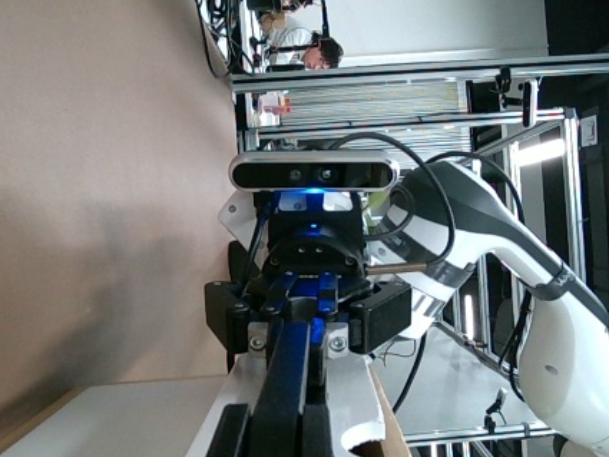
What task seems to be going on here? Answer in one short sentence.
A robot seems to be working at a white surface, but the exact task isn't clear.
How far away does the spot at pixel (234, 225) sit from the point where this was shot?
394mm
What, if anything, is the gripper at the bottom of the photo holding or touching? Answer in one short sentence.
It's hard to tell, as the fingers overlap a white object with a rounded cutout without clearly gripping it.
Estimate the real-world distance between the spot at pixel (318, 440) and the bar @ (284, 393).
23mm
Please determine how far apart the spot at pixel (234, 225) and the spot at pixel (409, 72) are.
1161mm
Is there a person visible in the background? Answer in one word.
Yes
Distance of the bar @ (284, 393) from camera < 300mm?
yes
